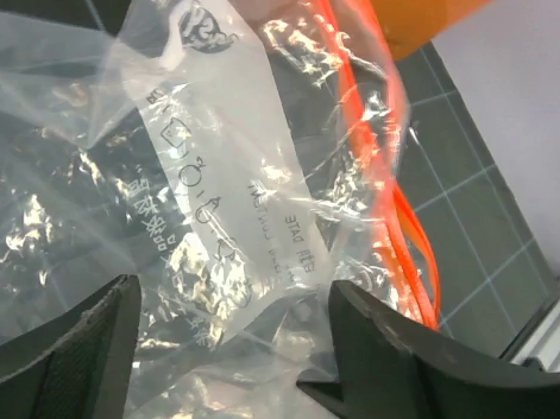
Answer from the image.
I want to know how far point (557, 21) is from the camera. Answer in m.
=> Roughly 0.580 m.
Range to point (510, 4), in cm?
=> Roughly 60.5 cm.
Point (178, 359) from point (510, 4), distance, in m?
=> Roughly 0.585 m.
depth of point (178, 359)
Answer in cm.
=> Roughly 28.3 cm.
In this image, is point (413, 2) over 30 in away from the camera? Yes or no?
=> No.
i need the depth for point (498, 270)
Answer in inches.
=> Roughly 21.9 in.
